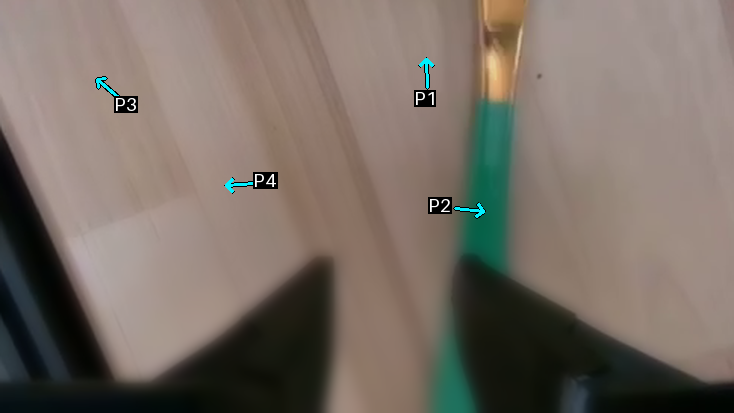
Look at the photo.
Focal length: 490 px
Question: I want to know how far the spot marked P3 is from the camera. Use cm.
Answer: Roughly 13.3 cm.

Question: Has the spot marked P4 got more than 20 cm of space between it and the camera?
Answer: No.

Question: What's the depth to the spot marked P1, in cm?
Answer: Roughly 12.5 cm.

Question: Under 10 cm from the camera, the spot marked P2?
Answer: No.

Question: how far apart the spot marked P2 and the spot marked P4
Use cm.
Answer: Roughly 7.0 cm.

